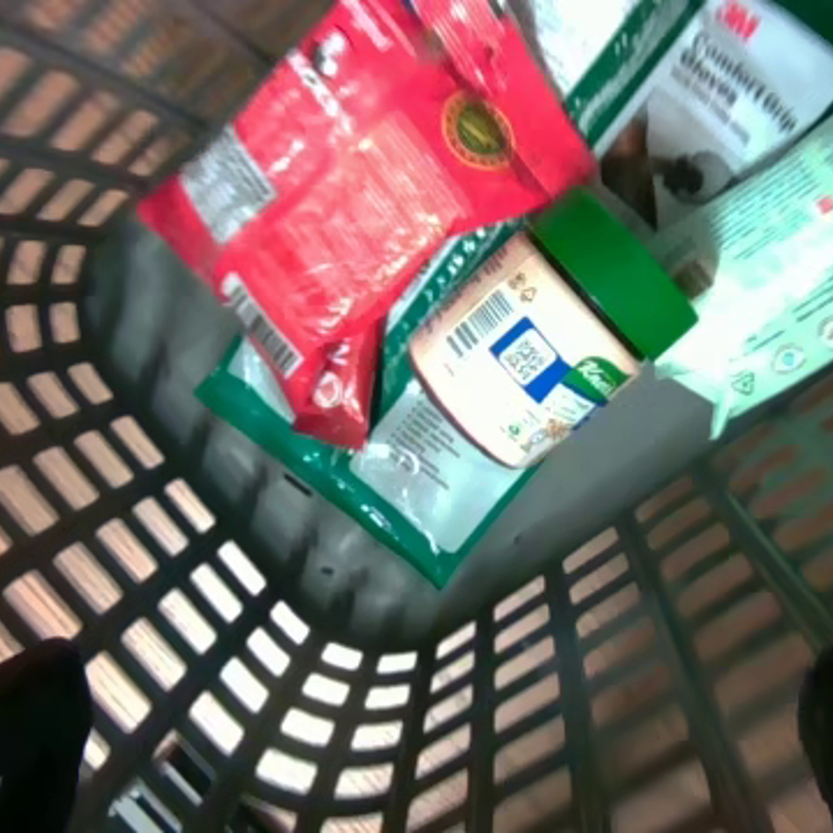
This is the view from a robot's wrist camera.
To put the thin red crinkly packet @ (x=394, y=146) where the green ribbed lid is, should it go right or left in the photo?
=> right
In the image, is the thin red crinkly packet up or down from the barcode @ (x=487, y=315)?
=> up
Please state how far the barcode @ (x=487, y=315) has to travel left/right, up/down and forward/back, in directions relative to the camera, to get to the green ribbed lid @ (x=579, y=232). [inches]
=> right 1.1; up 1.0; back 0.4
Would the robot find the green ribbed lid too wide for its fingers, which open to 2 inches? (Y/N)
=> N
